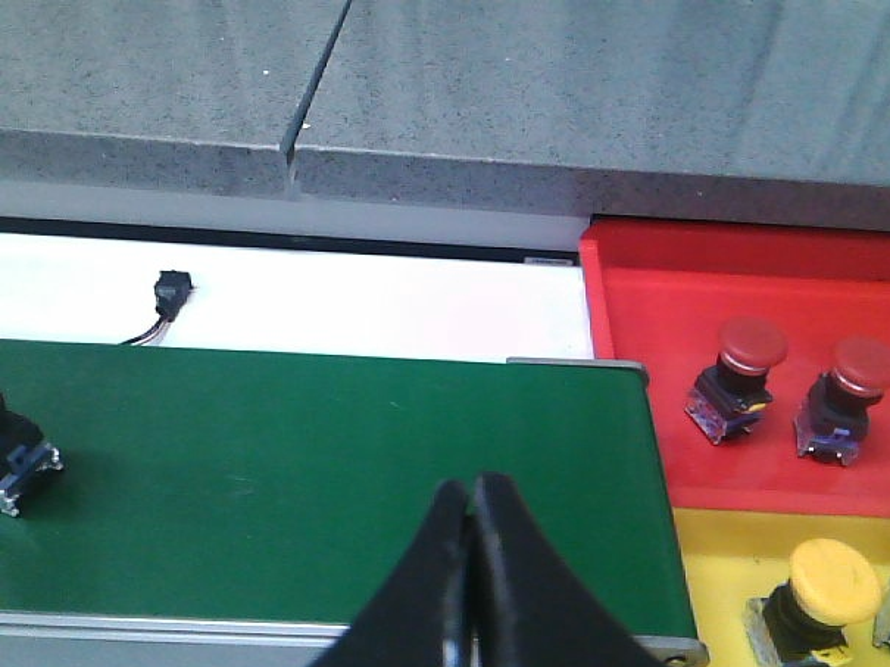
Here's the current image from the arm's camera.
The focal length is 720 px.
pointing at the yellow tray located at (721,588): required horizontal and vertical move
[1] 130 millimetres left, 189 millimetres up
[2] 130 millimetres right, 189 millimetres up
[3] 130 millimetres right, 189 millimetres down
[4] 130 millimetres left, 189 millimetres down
3
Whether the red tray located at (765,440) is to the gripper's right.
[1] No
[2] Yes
2
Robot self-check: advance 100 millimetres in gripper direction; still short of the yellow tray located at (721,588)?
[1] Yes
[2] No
1
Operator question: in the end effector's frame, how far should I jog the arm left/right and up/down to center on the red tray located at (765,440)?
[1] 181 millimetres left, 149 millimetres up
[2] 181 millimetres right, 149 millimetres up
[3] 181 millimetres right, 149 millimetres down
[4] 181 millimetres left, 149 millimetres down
3
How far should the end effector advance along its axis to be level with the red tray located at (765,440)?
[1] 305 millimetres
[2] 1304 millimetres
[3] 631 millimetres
1
